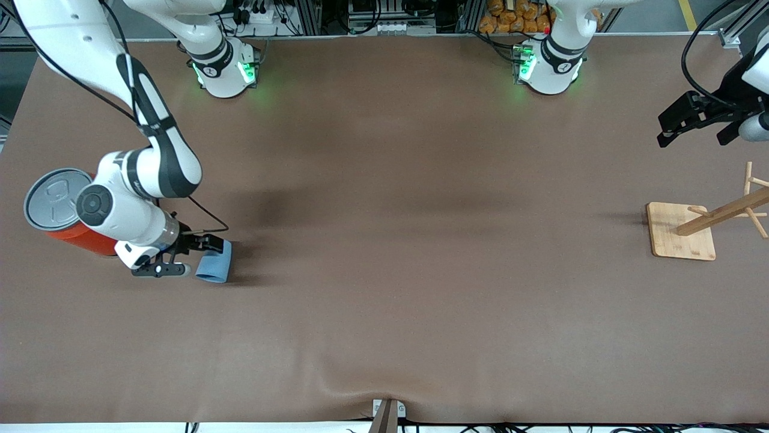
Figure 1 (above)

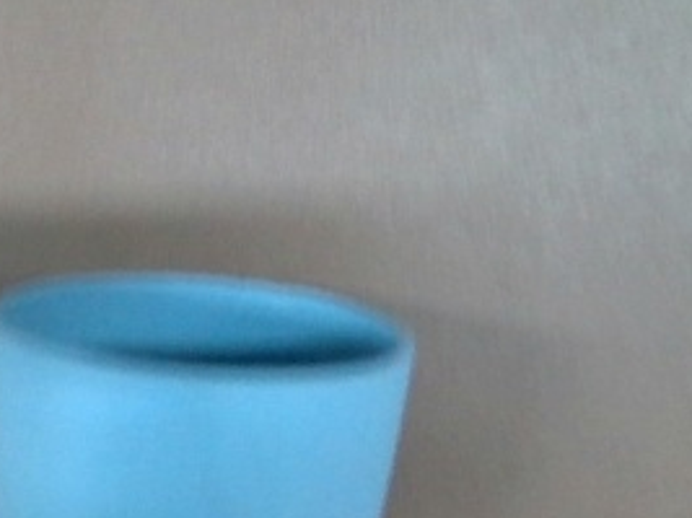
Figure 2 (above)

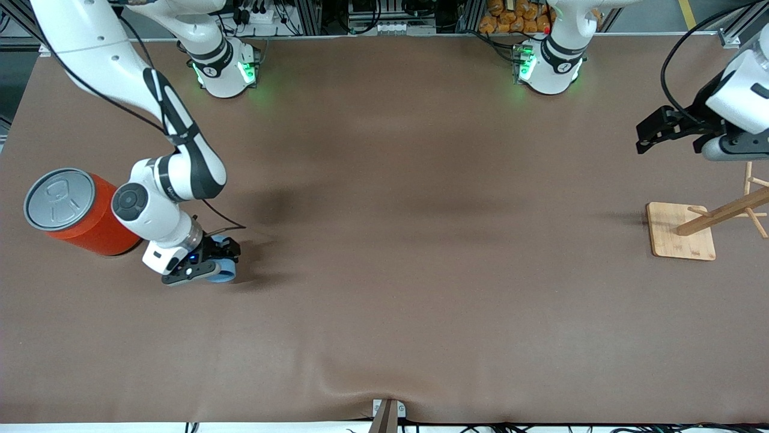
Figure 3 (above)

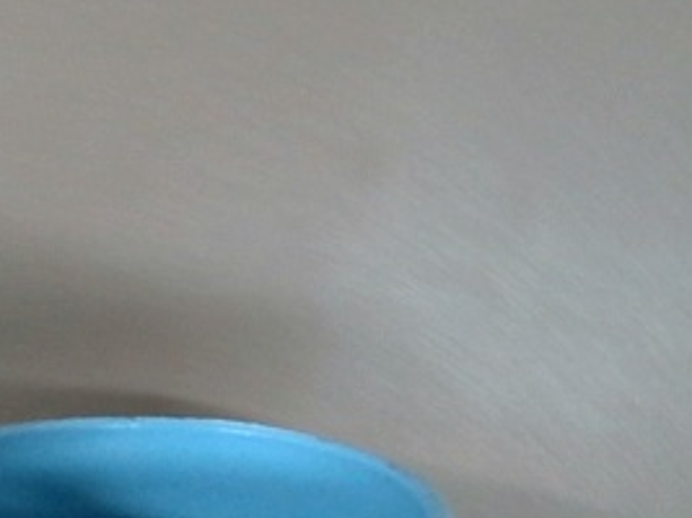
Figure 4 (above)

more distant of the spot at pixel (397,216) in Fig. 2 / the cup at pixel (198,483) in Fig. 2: The spot at pixel (397,216) in Fig. 2.
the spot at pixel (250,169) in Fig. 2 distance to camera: 0.213 meters.
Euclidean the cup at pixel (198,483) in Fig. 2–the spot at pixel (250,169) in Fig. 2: 0.081 meters.
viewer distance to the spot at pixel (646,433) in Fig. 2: 0.221 meters.
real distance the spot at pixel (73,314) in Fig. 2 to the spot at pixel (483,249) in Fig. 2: 0.086 meters.
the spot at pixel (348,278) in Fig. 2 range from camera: 0.216 meters.
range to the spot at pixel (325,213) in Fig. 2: 0.215 meters.
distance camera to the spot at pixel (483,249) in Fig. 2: 0.217 meters.
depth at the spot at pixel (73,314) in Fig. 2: 0.200 meters.
